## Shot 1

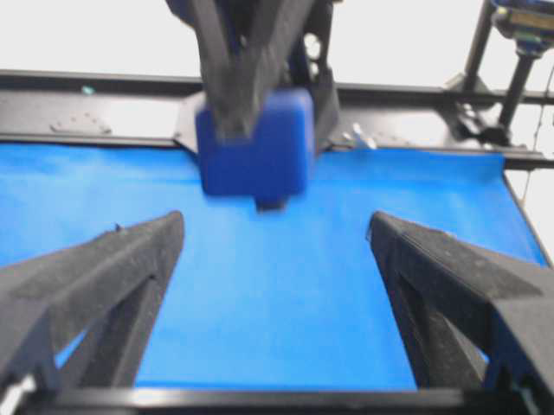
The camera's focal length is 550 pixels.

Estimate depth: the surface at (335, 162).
66.7 cm
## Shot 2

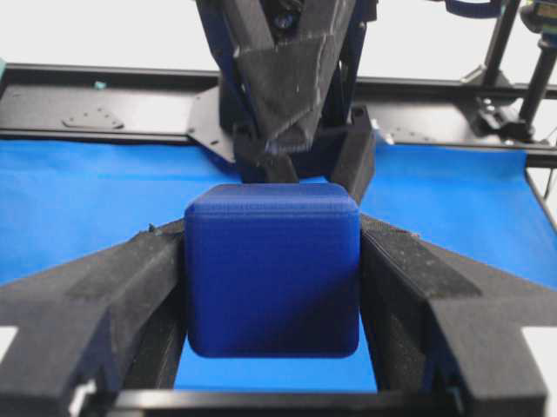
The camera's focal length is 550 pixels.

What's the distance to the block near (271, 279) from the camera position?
14.7 cm
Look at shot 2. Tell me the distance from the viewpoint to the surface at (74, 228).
56.2 cm
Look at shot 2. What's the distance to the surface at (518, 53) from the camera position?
83.3 cm
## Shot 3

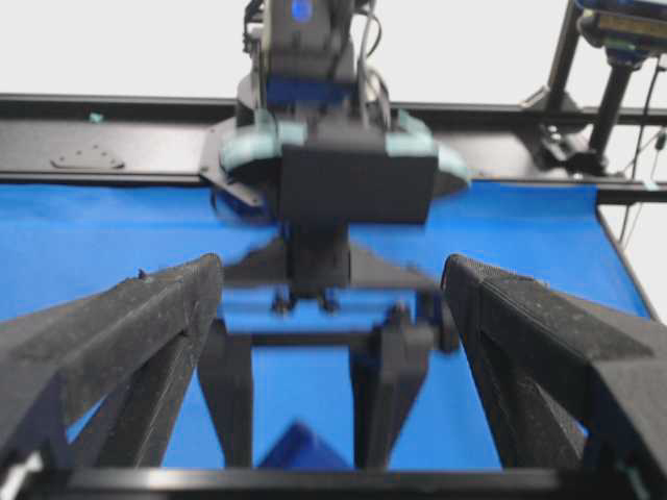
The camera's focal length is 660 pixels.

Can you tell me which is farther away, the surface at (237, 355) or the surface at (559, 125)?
the surface at (559, 125)
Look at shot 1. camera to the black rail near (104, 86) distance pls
80.1 cm
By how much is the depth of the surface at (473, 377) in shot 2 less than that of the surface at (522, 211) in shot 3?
59.4 cm
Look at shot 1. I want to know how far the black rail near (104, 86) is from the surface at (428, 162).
46.9 cm
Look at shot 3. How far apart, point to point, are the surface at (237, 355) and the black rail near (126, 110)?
60.9 cm
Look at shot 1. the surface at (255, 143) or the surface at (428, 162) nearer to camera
the surface at (255, 143)
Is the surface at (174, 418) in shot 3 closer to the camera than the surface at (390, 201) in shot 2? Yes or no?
yes
